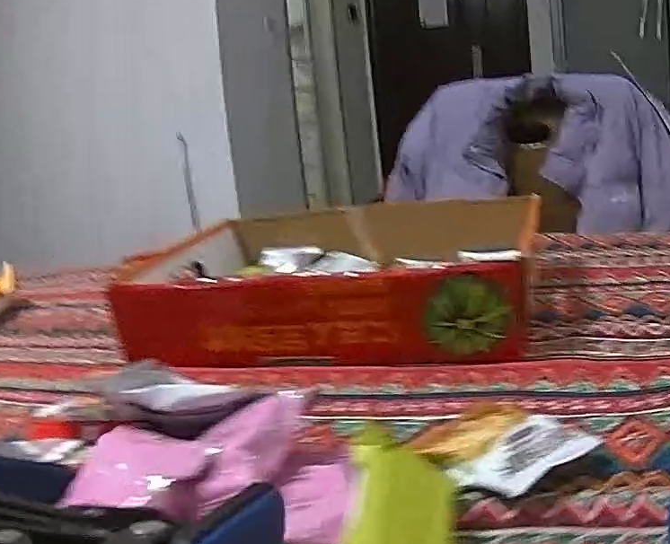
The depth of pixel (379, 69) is 16 feet.
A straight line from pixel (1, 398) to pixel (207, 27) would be 9 feet long.
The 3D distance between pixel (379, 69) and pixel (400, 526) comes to 16 feet.
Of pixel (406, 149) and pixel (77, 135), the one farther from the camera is pixel (77, 135).
